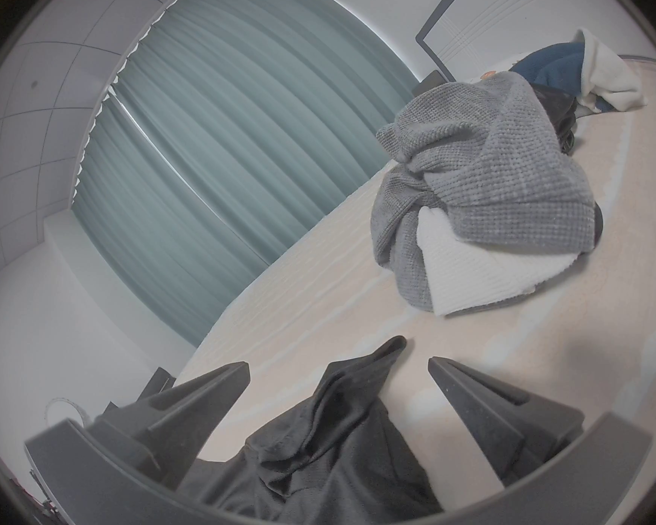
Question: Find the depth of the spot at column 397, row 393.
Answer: 10.8 cm

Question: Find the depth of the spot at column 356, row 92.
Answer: 100.8 cm

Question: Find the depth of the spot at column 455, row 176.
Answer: 8.8 cm

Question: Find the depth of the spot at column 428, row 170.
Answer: 13.2 cm

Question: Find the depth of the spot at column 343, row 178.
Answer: 123.4 cm

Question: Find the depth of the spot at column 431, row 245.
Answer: 13.0 cm

